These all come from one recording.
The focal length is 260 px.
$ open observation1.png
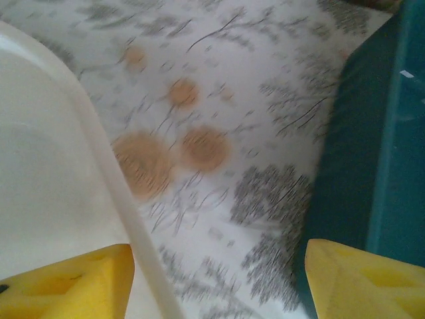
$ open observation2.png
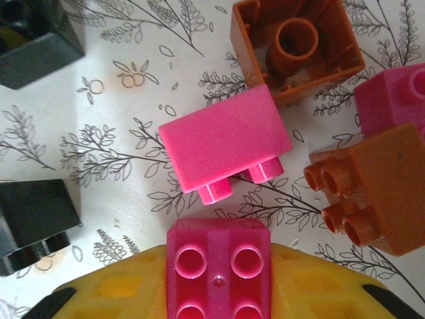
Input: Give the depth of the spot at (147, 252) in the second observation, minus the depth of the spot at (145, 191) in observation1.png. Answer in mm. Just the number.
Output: -58
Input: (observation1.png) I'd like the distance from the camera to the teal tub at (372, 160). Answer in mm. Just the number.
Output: 129
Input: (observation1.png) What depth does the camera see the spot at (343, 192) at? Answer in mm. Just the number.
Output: 141
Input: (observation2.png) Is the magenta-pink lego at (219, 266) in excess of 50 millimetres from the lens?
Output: yep
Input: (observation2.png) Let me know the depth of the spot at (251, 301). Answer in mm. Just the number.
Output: 71
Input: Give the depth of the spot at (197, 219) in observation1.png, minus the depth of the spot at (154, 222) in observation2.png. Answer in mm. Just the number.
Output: 48
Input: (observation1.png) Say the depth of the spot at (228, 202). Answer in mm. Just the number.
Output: 153
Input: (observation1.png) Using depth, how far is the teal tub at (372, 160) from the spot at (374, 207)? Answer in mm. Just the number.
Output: 27
